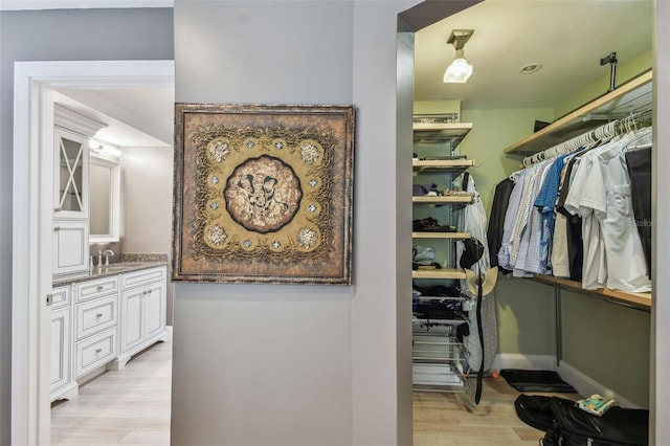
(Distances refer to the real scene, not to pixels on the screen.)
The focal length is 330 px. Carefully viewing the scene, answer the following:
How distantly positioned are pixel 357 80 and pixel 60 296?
8.69ft

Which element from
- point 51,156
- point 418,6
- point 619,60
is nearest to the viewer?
point 418,6

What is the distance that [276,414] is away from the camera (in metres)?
1.35

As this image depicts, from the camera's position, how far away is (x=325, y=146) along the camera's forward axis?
131 centimetres

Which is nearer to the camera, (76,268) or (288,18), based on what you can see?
(288,18)

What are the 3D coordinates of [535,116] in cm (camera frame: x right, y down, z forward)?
(184, -98, 305)

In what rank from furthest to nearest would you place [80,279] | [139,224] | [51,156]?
[139,224]
[80,279]
[51,156]

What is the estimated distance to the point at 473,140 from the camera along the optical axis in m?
3.10

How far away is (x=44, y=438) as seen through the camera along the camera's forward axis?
5.77 ft

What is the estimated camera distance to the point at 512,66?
2.28 metres

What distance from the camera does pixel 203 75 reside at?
4.44 feet

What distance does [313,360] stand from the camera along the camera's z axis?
135cm

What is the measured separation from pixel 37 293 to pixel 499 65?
10.1 ft

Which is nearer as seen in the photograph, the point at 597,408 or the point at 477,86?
the point at 597,408

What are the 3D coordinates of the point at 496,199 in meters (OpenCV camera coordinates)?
(1.38, -0.20, 2.83)

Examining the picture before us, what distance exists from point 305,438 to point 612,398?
7.60 ft

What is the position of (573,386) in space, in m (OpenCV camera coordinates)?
(1.95, 1.34, 2.71)

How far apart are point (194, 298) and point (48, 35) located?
5.23ft

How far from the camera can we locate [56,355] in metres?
2.42

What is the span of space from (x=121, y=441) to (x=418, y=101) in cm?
328

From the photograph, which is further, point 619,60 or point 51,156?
point 619,60

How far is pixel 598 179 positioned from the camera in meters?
1.77

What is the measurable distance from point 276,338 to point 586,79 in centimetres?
286
